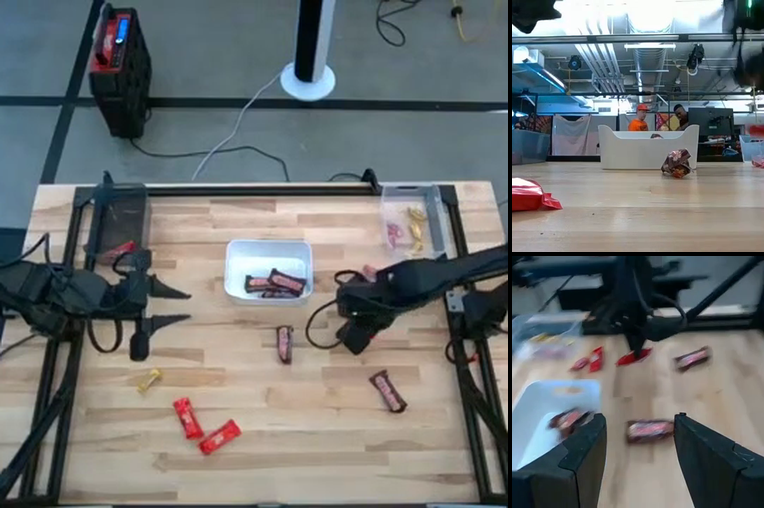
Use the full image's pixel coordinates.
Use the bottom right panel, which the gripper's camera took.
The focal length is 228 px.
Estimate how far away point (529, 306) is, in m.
3.313
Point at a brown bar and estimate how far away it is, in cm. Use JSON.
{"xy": [650, 429], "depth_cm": 38.3}
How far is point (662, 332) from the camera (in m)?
0.404
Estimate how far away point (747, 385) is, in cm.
47.9
